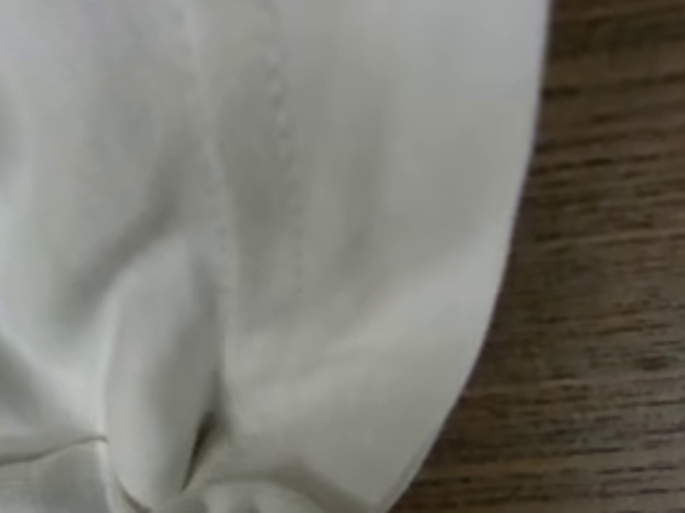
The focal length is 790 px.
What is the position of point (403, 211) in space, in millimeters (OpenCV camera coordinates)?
(6, -5, 86)

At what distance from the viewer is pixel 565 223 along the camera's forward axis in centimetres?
8.8

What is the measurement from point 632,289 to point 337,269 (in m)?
0.032

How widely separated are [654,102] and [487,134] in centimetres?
1.6

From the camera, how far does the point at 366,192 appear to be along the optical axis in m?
0.085

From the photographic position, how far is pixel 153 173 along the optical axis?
0.271 ft

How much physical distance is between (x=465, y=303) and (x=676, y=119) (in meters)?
0.028

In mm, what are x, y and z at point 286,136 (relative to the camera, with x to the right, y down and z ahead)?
(-6, -13, 83)

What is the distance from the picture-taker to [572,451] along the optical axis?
95 millimetres

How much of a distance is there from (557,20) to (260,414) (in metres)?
0.053

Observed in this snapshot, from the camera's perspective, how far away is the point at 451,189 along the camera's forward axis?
0.282 ft

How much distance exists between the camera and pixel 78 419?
0.295 feet

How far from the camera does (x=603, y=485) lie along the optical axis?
0.096m

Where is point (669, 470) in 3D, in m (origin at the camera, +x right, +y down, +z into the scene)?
(0.037, 0.024, 0.096)

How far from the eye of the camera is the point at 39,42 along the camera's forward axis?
7.8 cm

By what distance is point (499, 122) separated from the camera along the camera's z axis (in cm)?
8.4
